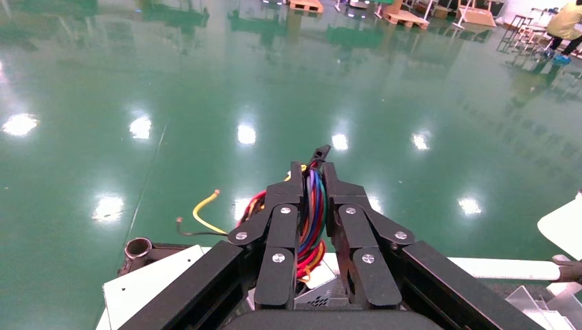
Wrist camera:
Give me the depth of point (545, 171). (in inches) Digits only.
96.0
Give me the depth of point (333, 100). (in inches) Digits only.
106.9
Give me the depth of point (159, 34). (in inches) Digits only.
126.2
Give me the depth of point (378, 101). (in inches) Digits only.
113.4
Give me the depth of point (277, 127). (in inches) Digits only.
86.0
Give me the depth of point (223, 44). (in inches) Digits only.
129.5
